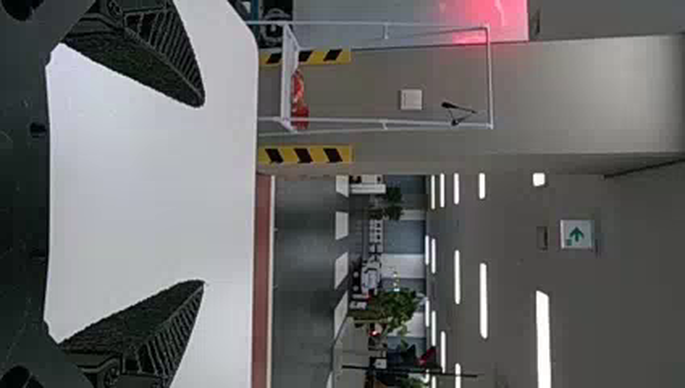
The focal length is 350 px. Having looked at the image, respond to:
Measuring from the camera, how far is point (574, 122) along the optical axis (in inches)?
77.62

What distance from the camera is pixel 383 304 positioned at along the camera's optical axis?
901.7cm

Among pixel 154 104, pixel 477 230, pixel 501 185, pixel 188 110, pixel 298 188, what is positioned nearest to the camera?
pixel 154 104

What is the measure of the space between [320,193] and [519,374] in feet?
11.961

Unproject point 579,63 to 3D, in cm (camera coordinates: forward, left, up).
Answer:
(199.6, -136.2, 74.2)

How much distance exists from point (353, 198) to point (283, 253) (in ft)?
20.253

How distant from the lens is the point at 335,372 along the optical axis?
6.302 m

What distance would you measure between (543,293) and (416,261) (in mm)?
6955

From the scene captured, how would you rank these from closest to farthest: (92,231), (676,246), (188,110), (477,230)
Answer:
(92,231) → (188,110) → (676,246) → (477,230)

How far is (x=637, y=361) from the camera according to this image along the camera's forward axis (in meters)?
2.340

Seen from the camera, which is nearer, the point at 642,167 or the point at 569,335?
the point at 642,167

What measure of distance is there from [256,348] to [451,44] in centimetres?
267.2

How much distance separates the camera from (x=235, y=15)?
20.91 inches

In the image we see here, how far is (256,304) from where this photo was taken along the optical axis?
2.858m

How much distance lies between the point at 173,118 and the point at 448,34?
2.115 m

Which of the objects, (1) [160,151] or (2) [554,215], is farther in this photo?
(2) [554,215]

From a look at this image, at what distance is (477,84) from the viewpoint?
2.069 m

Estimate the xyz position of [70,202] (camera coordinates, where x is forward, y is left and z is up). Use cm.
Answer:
(25.7, 20.2, -0.8)

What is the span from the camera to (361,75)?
2.184m

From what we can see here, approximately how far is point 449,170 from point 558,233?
1.667m

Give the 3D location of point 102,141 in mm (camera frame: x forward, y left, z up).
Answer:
(285, 197, 42)

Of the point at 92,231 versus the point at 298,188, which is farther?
the point at 298,188

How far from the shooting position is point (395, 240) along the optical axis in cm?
1068.4
